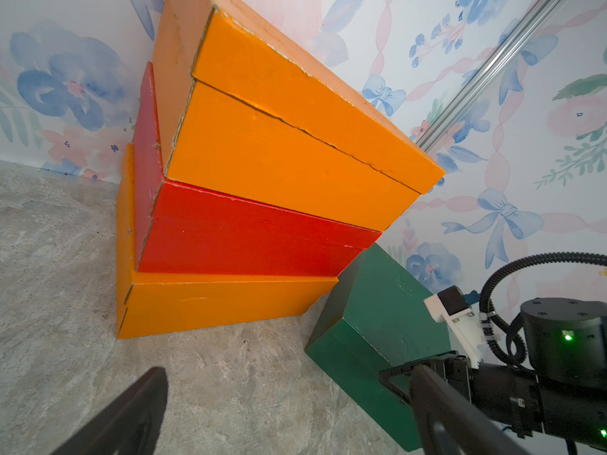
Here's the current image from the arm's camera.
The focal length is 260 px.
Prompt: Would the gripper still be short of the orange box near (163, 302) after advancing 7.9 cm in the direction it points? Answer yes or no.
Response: Yes.

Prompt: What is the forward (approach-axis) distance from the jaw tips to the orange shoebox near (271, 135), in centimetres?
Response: 16.2

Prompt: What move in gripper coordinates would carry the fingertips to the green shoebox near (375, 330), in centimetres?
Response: 14.5 to the right / 25.1 down / 25.6 forward

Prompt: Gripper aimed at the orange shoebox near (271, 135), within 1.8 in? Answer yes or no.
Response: No.

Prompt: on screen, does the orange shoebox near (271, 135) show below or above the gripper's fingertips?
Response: Above.

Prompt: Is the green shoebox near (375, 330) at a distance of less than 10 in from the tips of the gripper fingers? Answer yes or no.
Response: No.

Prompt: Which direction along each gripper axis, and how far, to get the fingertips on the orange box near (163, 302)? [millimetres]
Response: 152 to the left / 118 down / 173 forward

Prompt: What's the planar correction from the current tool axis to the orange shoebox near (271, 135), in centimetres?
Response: 1.6 to the left / 6.0 up

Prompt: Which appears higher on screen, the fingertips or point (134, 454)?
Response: The fingertips.

